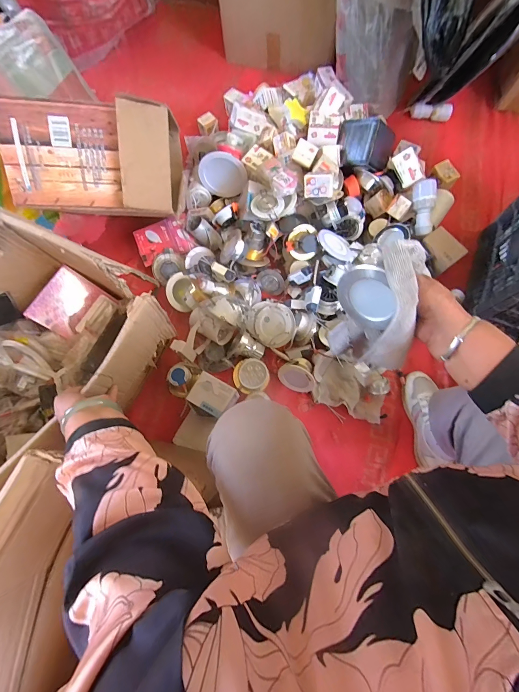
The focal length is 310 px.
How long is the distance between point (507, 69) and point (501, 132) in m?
0.192

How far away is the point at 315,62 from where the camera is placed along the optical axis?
1093 millimetres

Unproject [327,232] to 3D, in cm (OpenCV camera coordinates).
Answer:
(18.0, -30.1, 82.3)

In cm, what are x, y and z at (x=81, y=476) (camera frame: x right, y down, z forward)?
(-18.8, 13.8, 32.8)

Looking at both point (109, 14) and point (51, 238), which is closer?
point (51, 238)

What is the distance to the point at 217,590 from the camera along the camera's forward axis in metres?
0.177

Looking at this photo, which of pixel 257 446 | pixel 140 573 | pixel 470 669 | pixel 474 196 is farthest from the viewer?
pixel 474 196

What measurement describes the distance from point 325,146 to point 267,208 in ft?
0.886

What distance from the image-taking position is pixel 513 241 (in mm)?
798

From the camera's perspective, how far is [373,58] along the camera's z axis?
3.068ft

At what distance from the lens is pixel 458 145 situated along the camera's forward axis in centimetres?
110.0

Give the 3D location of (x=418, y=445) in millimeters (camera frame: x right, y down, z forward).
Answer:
(393, 245, 767)

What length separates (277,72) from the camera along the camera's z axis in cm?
118.0

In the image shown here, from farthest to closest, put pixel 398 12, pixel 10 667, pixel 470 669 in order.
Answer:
pixel 398 12, pixel 10 667, pixel 470 669

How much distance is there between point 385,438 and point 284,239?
1.915ft

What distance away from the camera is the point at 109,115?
0.663m

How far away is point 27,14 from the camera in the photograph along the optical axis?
0.860 meters

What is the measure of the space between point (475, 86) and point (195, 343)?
1344 mm

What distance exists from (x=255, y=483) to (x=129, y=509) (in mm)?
130

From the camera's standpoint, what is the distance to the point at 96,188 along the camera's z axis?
70.8 cm

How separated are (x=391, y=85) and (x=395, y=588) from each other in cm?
135.5

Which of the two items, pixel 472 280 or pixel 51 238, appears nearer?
pixel 51 238

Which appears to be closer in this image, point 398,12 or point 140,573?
point 140,573
